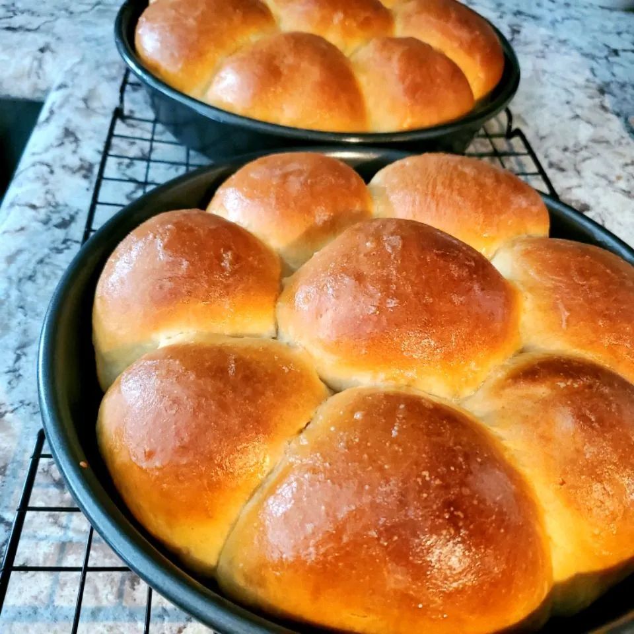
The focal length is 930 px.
1. Length of the baked bread located at 400,310 (longest side) (meters)?
Best guess, 0.083 metres.
2. Depth to the baked bread located at 400,310, please. Use meters.
Depth: 0.321 metres.
